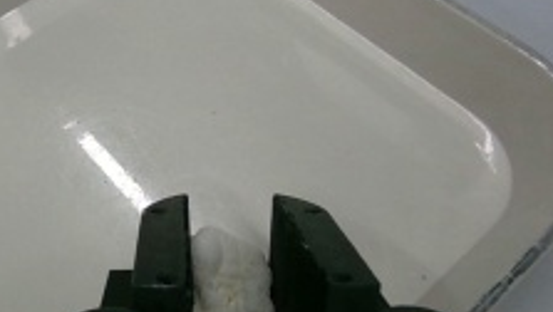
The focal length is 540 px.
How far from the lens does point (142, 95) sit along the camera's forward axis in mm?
138

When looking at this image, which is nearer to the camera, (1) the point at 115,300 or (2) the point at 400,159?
(1) the point at 115,300

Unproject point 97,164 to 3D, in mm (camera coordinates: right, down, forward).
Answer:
(-43, 2, 126)

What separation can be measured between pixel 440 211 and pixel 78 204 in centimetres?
8.1

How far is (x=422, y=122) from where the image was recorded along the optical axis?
138 mm

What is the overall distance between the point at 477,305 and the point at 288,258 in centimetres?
4.3

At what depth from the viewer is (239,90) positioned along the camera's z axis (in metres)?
0.140

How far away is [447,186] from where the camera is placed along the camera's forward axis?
0.421 feet

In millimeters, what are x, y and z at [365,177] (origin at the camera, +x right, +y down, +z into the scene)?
(20, 5, 128)

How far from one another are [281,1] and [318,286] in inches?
4.06

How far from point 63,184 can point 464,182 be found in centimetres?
9.2

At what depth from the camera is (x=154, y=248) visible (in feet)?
0.258

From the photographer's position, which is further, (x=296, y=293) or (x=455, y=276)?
(x=455, y=276)

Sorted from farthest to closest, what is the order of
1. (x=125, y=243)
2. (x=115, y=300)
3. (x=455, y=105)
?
(x=455, y=105)
(x=125, y=243)
(x=115, y=300)

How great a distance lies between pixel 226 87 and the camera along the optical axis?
14.0cm

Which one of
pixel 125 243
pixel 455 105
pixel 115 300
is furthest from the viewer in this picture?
pixel 455 105

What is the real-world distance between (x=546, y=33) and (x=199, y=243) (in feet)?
0.380

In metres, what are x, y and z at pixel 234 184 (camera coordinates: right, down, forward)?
(-0.010, 0.007, 0.125)

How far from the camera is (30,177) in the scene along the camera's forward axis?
0.402 feet

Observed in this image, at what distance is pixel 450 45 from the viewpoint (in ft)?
0.454

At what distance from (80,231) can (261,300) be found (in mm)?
49

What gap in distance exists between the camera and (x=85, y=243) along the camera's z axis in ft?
0.375

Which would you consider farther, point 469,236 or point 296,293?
point 469,236
